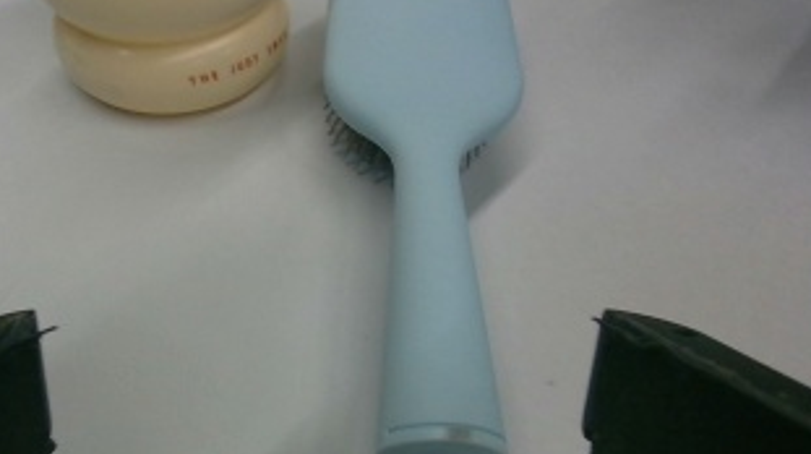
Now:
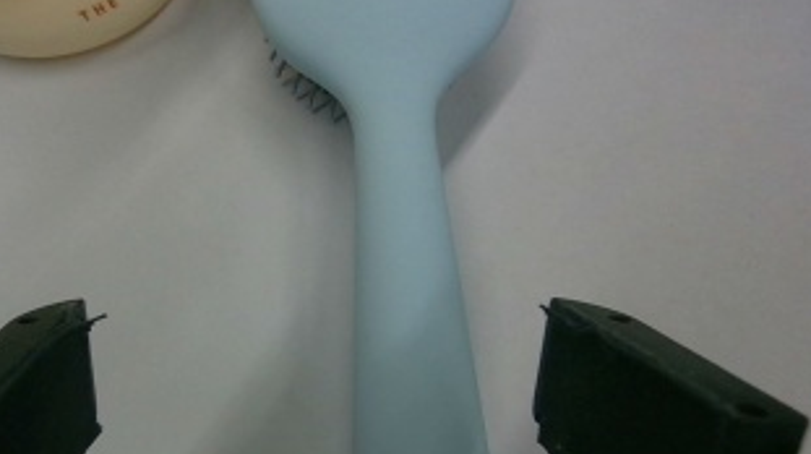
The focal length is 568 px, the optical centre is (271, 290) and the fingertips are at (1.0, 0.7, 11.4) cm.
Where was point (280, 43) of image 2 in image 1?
[338, 102]
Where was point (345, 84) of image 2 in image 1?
[387, 134]
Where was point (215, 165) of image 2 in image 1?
[275, 202]
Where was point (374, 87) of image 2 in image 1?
[410, 137]
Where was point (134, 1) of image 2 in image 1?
[231, 78]
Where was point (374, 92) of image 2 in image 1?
[410, 141]
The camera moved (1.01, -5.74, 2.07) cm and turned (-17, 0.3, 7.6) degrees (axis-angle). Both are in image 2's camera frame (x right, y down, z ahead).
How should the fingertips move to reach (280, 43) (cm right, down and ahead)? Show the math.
Match in image 1: (338, 102)
Lens distortion: small
Without the rotation = (338, 102) rotated by (17, -0.3, -7.6) degrees = (304, -121)
Shift in y = -121 − 43 = -164 px
Pixels from centre = -121 − 290 = -411 px
Depth = (focal length × move down − pixels from centre × move ahead) / shift = (568 × (-5.74) − (-411) × 2.07) / (-164) = (-3260.32 − (-850.77)) / (-164) = -2409.55 / (-164) = 14.7 cm
Right of the camera = (x − centre x) × depth / focal length = (280 − 271) × 14.7 / 568 = 0.2 cm
Down from the camera = (y − centre y) × depth / focal length = (43 − 290) × 14.7 / 568 = -6.4 cm
Offset = (right, down, depth) − fingertips = (0.2, -6.4, 14.7) − (1.0, 0.7, 11.4) = (-0.8, -7.1, 3.3) cm
Between the fingers? no
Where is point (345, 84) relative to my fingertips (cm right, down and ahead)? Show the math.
Match in image 1: (387, 134)
Lens distortion: small
Without the rotation = (387, 134) rotated by (17, -0.3, -7.6) degrees = (363, -86)
Shift in y = -86 − 84 = -170 px
Pixels from centre = -86 − 290 = -376 px
Depth = (focal length × move down − pixels from centre × move ahead) / shift = (568 × (-5.74) − (-376) × 2.07) / (-170) = (-3260.32 − (-778.32)) / (-170) = -2482 / (-170) = 14.6 cm
Right of the camera = (x − centre x) × depth / focal length = (345 − 271) × 14.6 / 568 = 1.9 cm
Down from the camera = (y − centre y) × depth / focal length = (84 − 290) × 14.6 / 568 = -5.3 cm
Offset = (right, down, depth) − fingertips = (1.9, -5.3, 14.6) − (1.0, 0.7, 11.4) = (0.9, -6.0, 3.2) cm
Between the fingers? no
